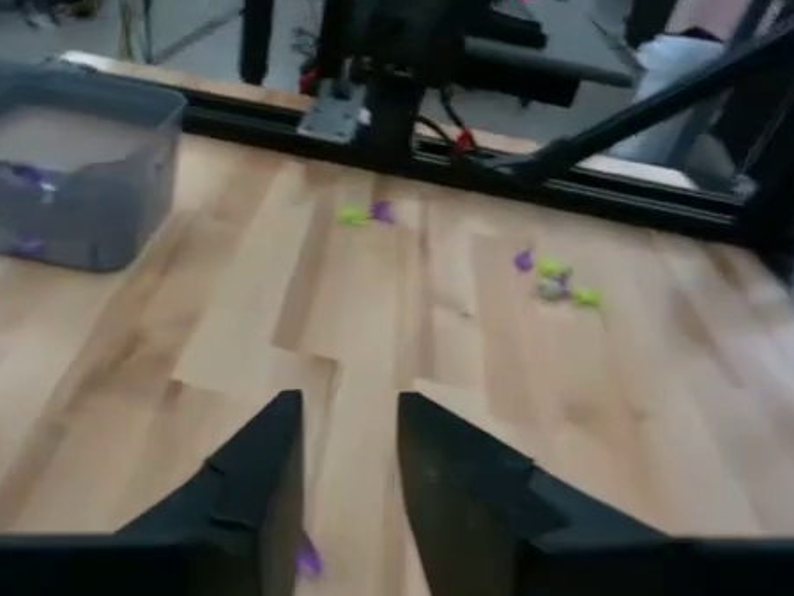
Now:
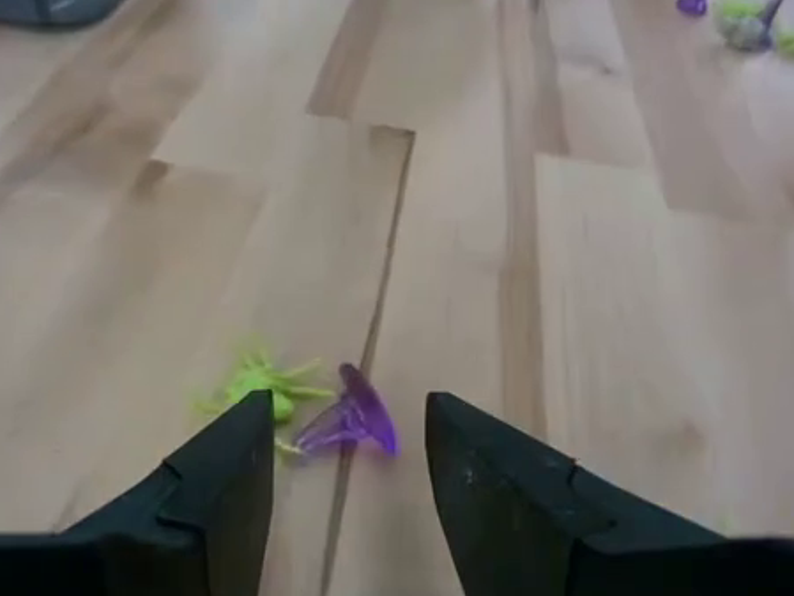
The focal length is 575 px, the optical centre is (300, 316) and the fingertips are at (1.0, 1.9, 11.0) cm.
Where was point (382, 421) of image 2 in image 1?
[317, 560]
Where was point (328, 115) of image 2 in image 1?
[284, 347]
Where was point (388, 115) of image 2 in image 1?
[321, 347]
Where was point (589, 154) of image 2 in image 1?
[448, 378]
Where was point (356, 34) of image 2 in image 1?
[302, 280]
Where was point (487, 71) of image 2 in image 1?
[387, 313]
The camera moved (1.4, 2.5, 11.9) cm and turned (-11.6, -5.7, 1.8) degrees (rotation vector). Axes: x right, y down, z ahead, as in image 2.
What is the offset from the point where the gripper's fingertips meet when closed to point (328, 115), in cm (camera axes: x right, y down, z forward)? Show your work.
Match in image 1: (284, 347)
Lens distortion: small
Corrected for the turn = (284, 347) rotated by (11.6, 5.7, -1.8) degrees = (341, 229)
Parallax in y = 229 − 115 = 114 px
Pixels from centre = 229 − 316 = -87 px
Depth = (focal length × move down − pixels from centre × move ahead) / parallax = (575 × 2.5 − (-87) × 11.9) / 114 = (1437.5 − (-1035.3)) / 114 = 2472.8 / 114 = 21.7 cm
Right of the camera = (x − centre x) × depth / focal length = (328 − 300) × 21.7 / 575 = 1.1 cm
Down from the camera = (y − centre y) × depth / focal length = (115 − 316) × 21.7 / 575 = -7.6 cm
From the fingertips = (right, down, depth) − fingertips = (1.1, -7.6, 21.7) − (1.0, 1.9, 11.0) = (0.1, -9.5, 10.7) cm
Is that point where the fingertips would close? no
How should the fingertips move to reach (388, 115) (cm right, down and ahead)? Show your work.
Match in image 1: (321, 347)
Lens distortion: small
Corrected for the turn = (321, 347) rotated by (11.6, 5.7, -1.8) degrees = (378, 228)
Parallax in y = 228 − 115 = 113 px
Pixels from centre = 228 − 316 = -88 px
Depth = (focal length × move down − pixels from centre × move ahead) / parallax = (575 × 2.5 − (-88) × 11.9) / 113 = (1437.5 − (-1047.2)) / 113 = 2484.7 / 113 = 22.0 cm
Right of the camera = (x − centre x) × depth / focal length = (388 − 300) × 22.0 / 575 = 3.4 cm
Down from the camera = (y − centre y) × depth / focal length = (115 − 316) × 22.0 / 575 = -7.7 cm
From the fingertips = (right, down, depth) − fingertips = (3.4, -7.7, 22.0) − (1.0, 1.9, 11.0) = (2.4, -9.6, 11.0) cm
Is that point where the fingertips would close? no
